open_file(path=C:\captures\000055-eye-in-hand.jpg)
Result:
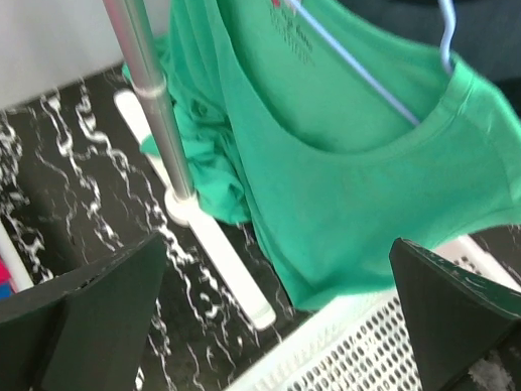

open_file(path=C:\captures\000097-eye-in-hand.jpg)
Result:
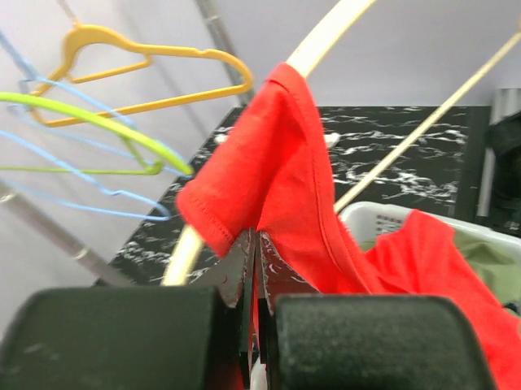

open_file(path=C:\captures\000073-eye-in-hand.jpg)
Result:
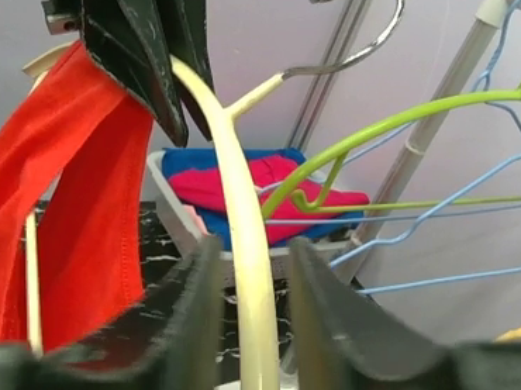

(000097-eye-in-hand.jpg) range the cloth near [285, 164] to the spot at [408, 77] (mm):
814
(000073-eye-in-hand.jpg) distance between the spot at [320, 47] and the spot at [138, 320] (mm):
972
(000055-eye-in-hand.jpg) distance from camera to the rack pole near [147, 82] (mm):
282
